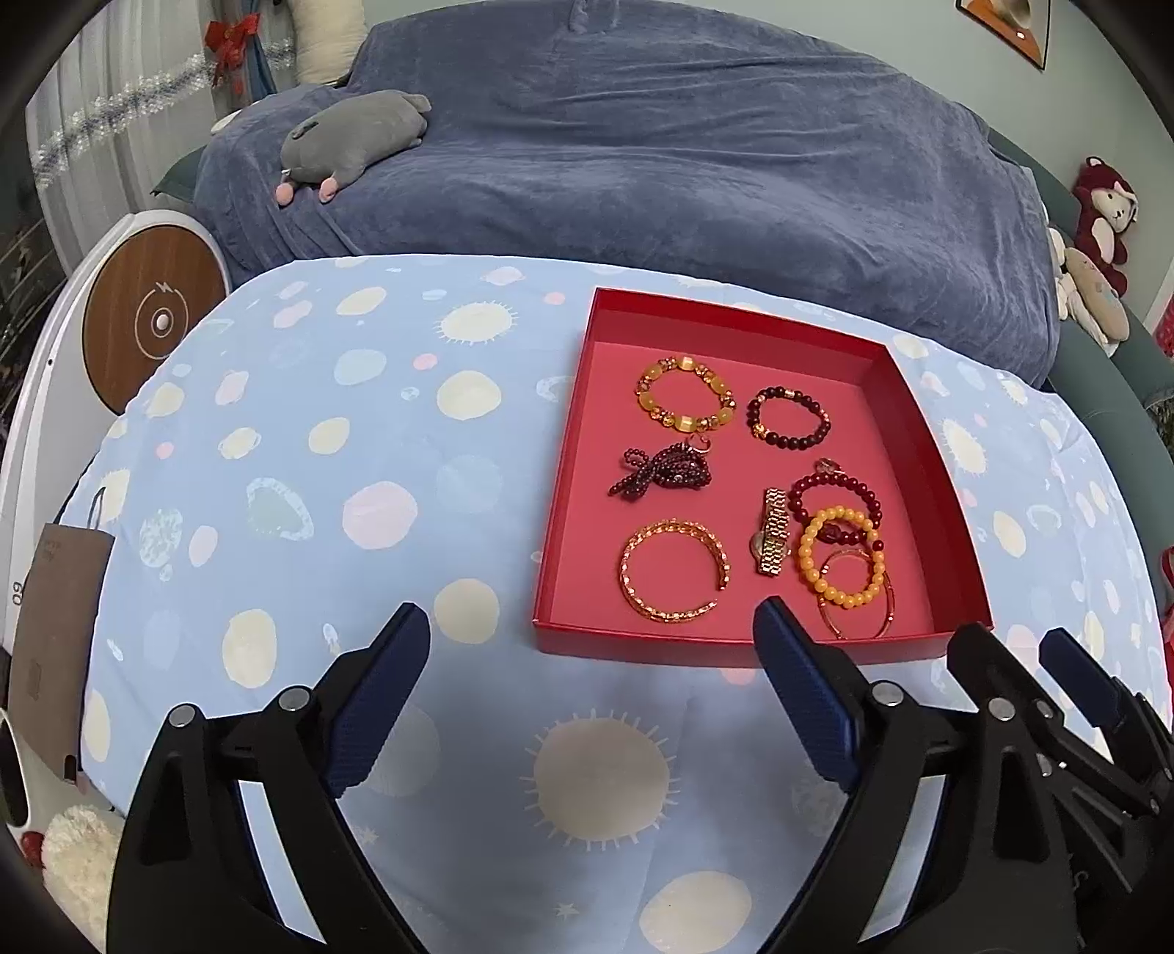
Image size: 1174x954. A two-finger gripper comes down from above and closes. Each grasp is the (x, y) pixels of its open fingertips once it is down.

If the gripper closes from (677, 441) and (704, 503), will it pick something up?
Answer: Yes

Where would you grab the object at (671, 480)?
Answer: [[629, 441], [648, 513]]

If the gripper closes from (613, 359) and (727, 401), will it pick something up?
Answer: No

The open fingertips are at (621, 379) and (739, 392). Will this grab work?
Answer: Yes

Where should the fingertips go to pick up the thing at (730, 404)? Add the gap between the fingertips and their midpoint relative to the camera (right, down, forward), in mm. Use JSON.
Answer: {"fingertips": [[624, 380], [746, 415]], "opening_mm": 90, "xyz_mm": [69, -56, 309]}

